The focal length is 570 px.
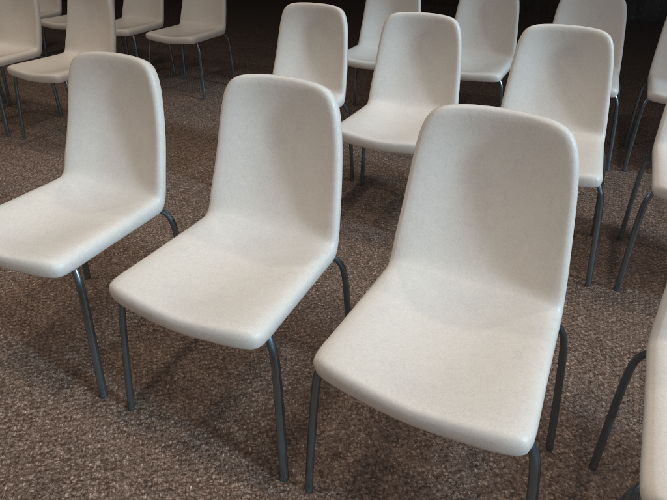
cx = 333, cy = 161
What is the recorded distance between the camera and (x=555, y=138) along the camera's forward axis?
4.16ft

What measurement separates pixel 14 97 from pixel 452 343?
13.8ft

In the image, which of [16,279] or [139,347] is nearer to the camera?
[139,347]

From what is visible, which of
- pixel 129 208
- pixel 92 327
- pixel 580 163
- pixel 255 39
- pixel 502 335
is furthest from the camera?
pixel 255 39

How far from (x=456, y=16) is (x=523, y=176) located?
8.42 feet

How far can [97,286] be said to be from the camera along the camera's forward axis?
2.18 meters

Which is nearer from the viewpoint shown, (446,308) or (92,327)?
(446,308)

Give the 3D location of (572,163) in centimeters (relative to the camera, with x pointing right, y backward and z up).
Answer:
(53, -126, 0)

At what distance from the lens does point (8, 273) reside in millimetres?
2253

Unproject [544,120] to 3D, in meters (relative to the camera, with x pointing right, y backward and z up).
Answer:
(0.47, -1.28, 0.09)

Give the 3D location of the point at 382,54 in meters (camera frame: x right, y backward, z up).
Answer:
(0.23, -2.70, 0.51)

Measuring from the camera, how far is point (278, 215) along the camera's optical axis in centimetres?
167

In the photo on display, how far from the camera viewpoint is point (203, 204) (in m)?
2.79

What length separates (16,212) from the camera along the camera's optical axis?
175 cm

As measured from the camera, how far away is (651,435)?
101 cm

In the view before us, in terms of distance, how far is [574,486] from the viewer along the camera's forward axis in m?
1.43

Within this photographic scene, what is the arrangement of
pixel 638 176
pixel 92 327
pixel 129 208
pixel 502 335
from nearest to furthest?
pixel 502 335 < pixel 92 327 < pixel 129 208 < pixel 638 176

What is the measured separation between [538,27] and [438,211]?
1280 mm

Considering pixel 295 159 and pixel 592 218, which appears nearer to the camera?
pixel 295 159

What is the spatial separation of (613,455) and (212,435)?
107 cm

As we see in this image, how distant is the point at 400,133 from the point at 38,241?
143cm

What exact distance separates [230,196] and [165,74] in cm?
358

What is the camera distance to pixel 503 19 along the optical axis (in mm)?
3600
